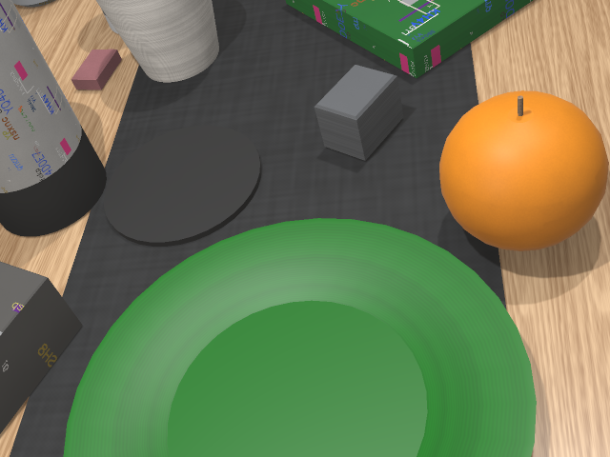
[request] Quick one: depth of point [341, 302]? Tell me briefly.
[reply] Approximately 39.8 cm.
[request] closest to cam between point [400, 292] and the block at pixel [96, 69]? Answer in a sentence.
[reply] Point [400, 292] is in front.
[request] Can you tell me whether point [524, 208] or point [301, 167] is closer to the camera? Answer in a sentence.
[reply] Point [524, 208] is in front.
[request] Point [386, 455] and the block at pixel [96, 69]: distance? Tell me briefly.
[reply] 37.9 cm
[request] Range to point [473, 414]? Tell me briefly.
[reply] Roughly 33.5 cm.
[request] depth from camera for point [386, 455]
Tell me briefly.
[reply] Roughly 33.9 cm.
